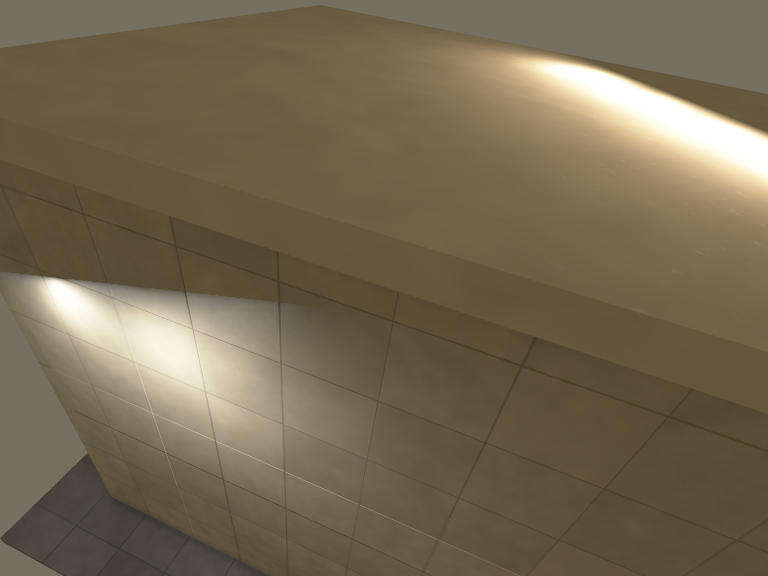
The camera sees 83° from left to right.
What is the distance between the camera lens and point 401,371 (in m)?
1.098

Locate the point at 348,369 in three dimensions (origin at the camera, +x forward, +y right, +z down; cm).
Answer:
(116.6, -9.5, 21.7)

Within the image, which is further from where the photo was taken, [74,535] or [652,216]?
[74,535]

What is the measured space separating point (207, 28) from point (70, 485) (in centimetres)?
269.0

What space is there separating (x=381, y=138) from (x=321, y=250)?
0.481m

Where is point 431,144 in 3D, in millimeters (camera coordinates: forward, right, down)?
(1233, 134, -404)

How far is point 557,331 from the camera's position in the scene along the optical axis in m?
0.812

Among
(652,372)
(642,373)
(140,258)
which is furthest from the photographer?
(140,258)

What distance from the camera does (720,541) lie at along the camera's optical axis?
1.039m

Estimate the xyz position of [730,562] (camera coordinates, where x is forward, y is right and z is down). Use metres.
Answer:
(1.067, 0.844, 0.669)

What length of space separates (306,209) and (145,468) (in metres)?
1.924

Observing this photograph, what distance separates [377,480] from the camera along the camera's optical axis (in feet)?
4.701

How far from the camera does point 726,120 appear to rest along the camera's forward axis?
1920 mm

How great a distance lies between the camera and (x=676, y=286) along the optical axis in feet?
2.667

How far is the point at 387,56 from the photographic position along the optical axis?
2079 mm

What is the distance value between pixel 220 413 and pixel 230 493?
606 millimetres

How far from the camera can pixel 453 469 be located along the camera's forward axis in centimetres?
125.2

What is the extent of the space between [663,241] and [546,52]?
2329mm

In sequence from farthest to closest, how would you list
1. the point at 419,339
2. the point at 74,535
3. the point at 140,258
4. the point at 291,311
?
the point at 74,535, the point at 140,258, the point at 291,311, the point at 419,339

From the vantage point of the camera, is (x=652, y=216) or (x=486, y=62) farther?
(x=486, y=62)

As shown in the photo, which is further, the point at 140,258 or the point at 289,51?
the point at 289,51

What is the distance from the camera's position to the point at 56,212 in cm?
123.1

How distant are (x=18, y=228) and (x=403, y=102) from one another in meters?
1.287
